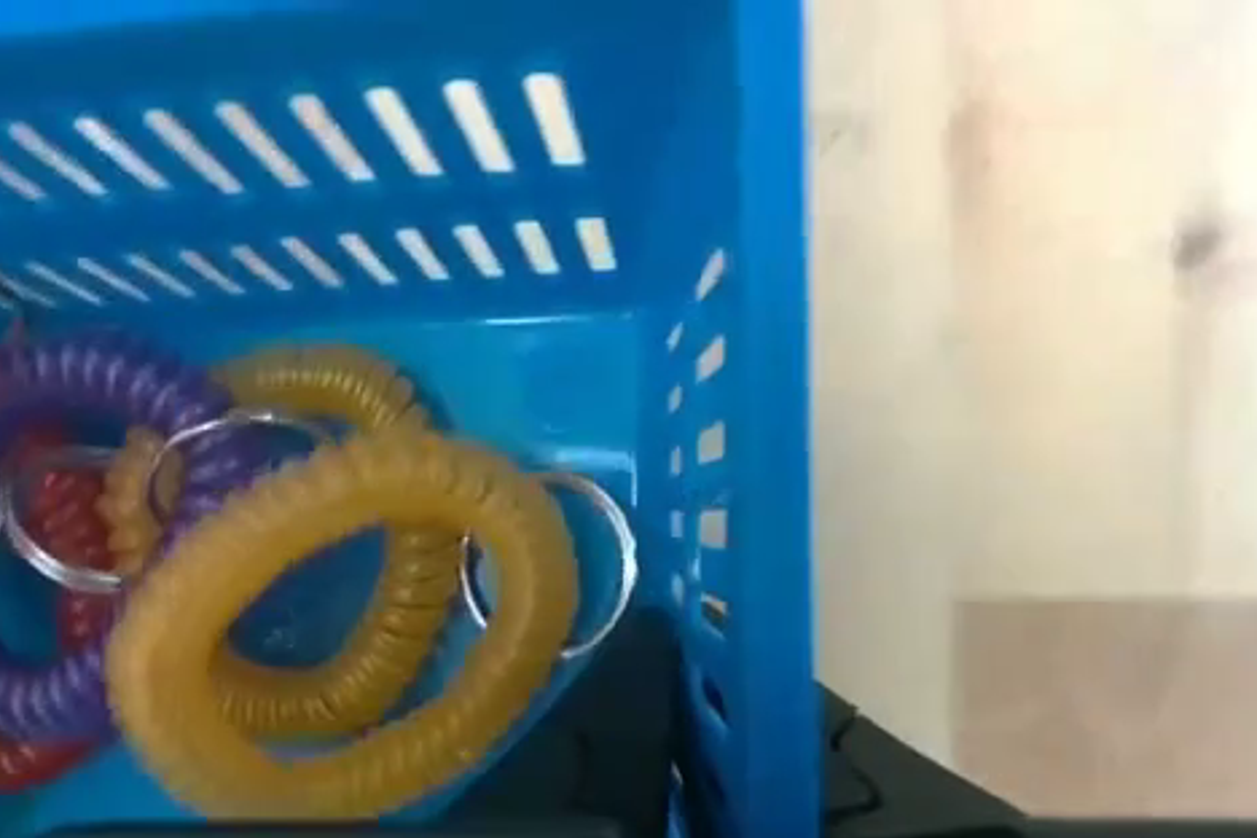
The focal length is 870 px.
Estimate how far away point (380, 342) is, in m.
0.127
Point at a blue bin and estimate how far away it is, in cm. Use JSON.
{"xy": [471, 186], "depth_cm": 9.7}
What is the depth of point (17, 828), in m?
0.128
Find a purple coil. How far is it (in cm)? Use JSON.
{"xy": [114, 377], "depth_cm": 11.5}
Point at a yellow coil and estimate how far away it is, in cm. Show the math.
Location: (406, 479)
Edge pixels: (156, 773), (544, 491)
Size in the image = sqrt((544 - 156)**2 + (773 - 491)**2) = 480 px
Real size ~ 5.7 cm
Depth = focal length * real size / size in the image = 870 * 5.7 / 480 = 10.3 cm
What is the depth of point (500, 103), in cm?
8.3
